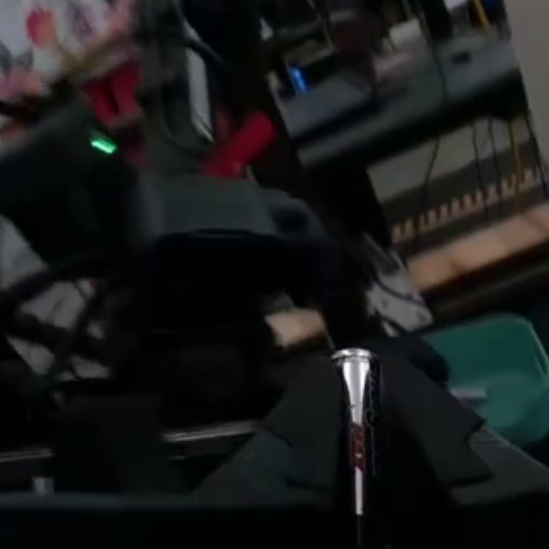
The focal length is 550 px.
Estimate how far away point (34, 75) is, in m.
2.273
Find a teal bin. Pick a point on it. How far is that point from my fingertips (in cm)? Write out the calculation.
Where the fingertips would meet: pixel (343, 376), depth ≈ 10.9 cm
Teal bin: pixel (490, 348), depth ≈ 49.0 cm
Ahead = object depth − fingertip depth = 49.0 − 10.9 = 38.1 cm
Right of the fingertips ≈ 16.8 cm
Down from the fingertips ≈ 4.0 cm
Straight-line distance = √(ahead² + right² + down²) = √(38.1² + 16.8² + 4.0²) = 41.8 cm
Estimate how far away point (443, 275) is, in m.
0.689
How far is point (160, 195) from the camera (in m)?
0.174
